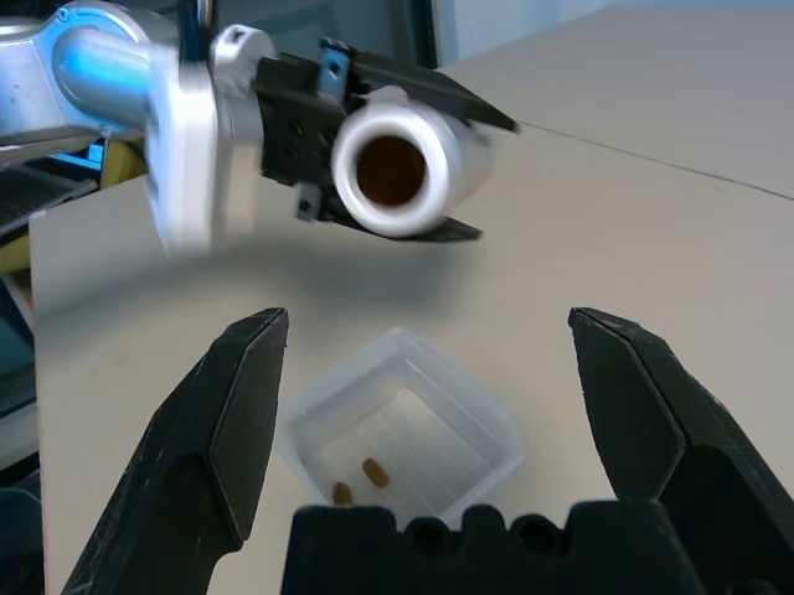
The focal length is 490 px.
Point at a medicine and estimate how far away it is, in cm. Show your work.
Location: (379, 477)
Edge pixels: (365, 459), (385, 486)
Span in pixels = sqrt((385 - 365)^2 + (486 - 459)^2) = 34 px
Real span: about 2.0 cm
Distance from the camera = focal length * real span / span in pixels = 490 * 2.0 / 34 = 28.8 cm
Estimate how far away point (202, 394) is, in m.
0.086
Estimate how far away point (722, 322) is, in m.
0.332
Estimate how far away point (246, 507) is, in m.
0.089
